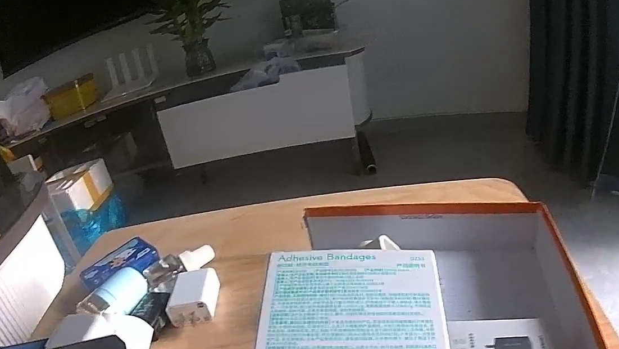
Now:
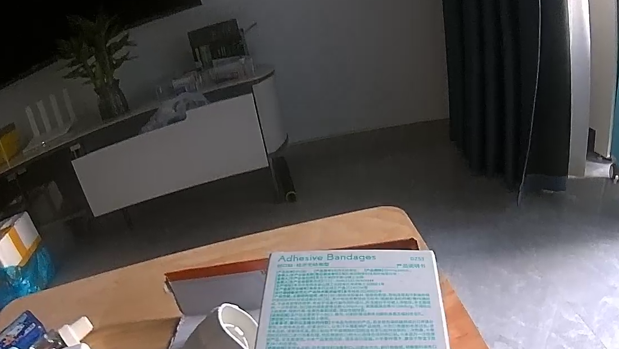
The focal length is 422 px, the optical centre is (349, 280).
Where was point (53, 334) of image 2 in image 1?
[170, 259]
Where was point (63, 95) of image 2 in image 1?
[147, 50]
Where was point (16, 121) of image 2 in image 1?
[94, 71]
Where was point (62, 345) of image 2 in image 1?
[182, 270]
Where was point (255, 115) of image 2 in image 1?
[347, 86]
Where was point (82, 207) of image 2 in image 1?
[160, 159]
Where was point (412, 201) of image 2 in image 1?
hidden
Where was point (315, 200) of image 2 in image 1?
[395, 175]
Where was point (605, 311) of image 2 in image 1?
out of view
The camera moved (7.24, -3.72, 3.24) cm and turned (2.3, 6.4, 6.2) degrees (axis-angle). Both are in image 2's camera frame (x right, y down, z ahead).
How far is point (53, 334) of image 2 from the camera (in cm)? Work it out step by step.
Match in image 1: (170, 259)
Lens distortion: too large to triangulate
Depth ≈ 33.6 cm
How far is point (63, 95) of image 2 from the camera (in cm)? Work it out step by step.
Match in image 1: (147, 50)
Lens distortion: too large to triangulate
Depth ≈ 118.9 cm
